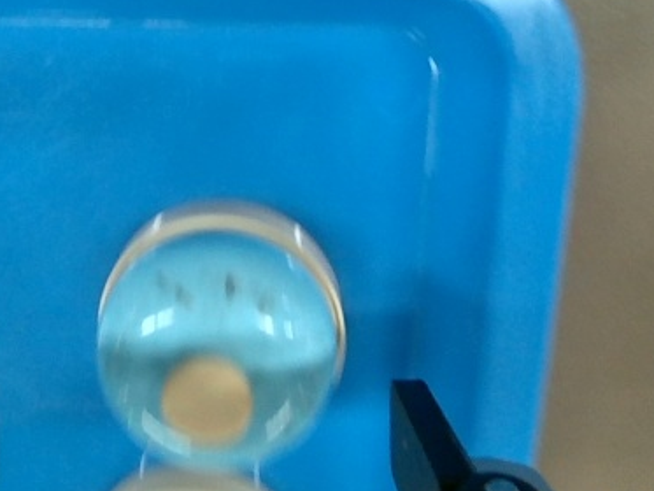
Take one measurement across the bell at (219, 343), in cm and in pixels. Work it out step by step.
True span: about 6.3 cm
Opposite edges: (191, 467), (251, 205)
Span in pixels = sqrt((251 - 191)^2 + (467 - 205)^2) = 269 px
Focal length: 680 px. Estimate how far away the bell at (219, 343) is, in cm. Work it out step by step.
Depth = focal length * true span / span in pixels = 680 * 6.3 / 269 = 15.9 cm
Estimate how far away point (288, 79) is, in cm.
17.1
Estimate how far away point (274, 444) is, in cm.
15.5
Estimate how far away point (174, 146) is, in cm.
17.8
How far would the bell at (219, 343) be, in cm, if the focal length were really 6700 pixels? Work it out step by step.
Depth = focal length * true span / span in pixels = 6700 * 6.3 / 269 = 156.9 cm
